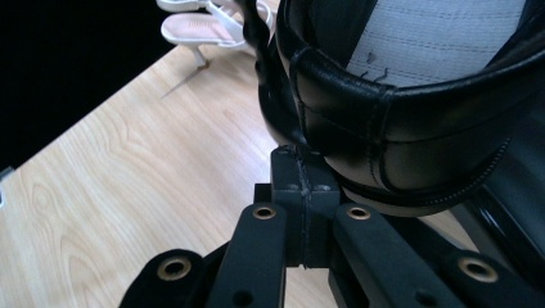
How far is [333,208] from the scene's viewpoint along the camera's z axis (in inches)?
3.23

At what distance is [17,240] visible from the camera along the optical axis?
12.18 inches

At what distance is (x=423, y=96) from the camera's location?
0.197 feet

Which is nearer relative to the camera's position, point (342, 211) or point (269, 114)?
point (342, 211)

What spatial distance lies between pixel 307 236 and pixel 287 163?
1.08 inches

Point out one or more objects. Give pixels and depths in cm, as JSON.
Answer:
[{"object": "black shoe", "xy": [397, 121], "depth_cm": 6.5}]

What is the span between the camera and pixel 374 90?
64mm

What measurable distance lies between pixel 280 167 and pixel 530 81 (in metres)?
0.067

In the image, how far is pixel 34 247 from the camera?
0.985 feet

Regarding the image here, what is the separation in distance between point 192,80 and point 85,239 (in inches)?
8.92

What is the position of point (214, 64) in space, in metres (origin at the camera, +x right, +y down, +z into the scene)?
(-0.080, -0.123, 0.385)

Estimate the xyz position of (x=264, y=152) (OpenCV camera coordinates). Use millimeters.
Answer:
(-8, -2, 298)

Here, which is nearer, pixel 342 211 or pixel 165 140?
pixel 342 211

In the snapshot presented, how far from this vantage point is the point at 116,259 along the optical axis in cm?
27.3

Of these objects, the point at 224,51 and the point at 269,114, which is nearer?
the point at 269,114

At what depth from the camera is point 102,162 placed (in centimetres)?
34.0

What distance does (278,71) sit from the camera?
18.8 centimetres

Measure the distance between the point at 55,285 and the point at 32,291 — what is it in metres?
0.025
